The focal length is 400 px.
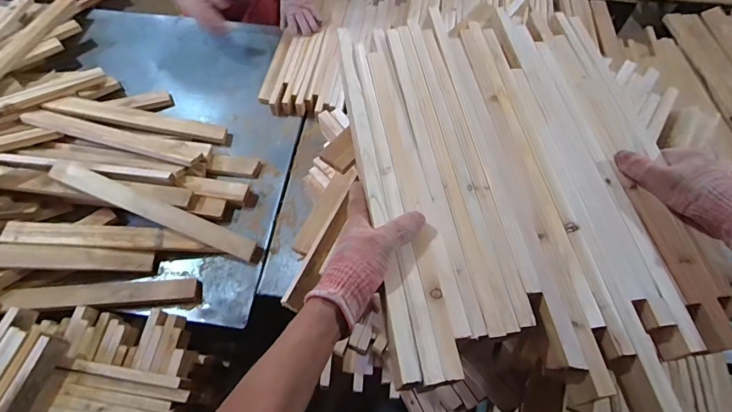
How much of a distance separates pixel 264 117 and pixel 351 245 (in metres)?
0.838

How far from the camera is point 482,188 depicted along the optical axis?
1.589 feet

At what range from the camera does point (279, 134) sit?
3.615 feet

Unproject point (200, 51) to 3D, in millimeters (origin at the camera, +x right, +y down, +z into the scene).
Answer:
(-544, -508, 1308)

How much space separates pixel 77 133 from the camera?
1040 mm

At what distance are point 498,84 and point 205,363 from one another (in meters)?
0.742

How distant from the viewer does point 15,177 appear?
0.925 m

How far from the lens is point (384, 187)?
0.473m

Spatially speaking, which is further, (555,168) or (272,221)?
(272,221)

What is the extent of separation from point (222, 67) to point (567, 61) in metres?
1.039

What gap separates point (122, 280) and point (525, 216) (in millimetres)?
868

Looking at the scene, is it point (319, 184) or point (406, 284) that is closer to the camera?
point (406, 284)

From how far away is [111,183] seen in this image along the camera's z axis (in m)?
0.930

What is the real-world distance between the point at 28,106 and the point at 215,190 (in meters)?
0.565

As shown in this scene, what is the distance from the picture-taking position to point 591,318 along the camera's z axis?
410 mm

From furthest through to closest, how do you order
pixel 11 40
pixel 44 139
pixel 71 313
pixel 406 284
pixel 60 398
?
pixel 11 40, pixel 44 139, pixel 71 313, pixel 60 398, pixel 406 284

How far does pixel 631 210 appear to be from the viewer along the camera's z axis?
47.6 centimetres

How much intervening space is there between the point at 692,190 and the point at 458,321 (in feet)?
0.988

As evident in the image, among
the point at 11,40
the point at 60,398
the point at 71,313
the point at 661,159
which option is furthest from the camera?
the point at 11,40

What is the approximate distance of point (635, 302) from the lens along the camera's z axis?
422 mm

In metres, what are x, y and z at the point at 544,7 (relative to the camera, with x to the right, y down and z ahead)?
(0.569, -0.630, 1.268)

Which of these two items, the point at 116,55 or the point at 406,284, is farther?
the point at 116,55

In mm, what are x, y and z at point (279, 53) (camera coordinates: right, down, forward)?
(-269, -475, 1236)
